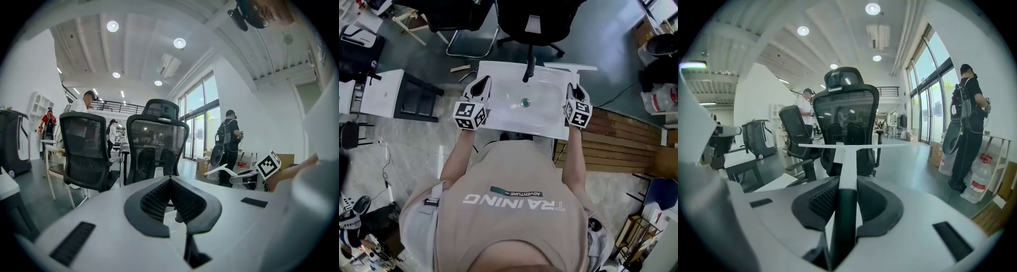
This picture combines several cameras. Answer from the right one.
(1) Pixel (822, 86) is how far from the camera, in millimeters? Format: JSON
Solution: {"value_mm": 5395}
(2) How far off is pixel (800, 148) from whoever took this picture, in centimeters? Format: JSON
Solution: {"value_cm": 82.9}
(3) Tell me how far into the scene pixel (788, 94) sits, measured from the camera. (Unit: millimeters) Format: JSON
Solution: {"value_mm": 3265}
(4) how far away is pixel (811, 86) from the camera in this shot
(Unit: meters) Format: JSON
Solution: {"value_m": 5.426}
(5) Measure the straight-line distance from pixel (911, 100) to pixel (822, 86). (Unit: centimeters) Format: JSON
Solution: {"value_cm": 611.0}
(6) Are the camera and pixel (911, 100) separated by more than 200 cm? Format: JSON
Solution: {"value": true}
